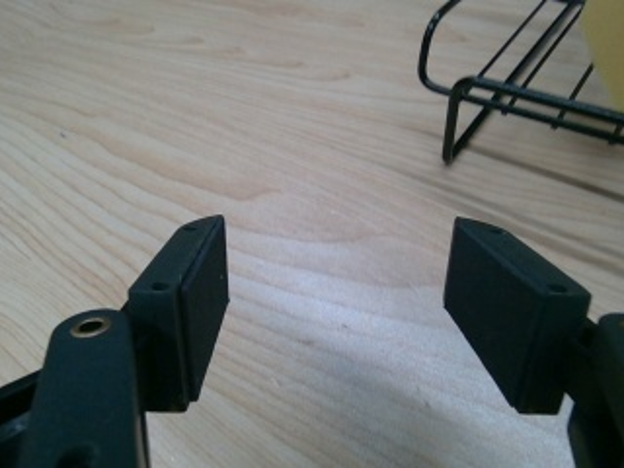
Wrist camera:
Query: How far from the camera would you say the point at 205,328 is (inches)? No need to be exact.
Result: Maybe 3in.
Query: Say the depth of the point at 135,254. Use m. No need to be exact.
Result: 0.18m.
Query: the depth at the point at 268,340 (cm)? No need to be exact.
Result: Estimated at 15cm.
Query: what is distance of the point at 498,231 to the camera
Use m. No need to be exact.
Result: The point at 498,231 sits about 0.10m away.
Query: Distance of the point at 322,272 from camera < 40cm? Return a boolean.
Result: True
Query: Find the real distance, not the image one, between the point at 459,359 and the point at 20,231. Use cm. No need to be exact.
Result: Best guess: 20cm.
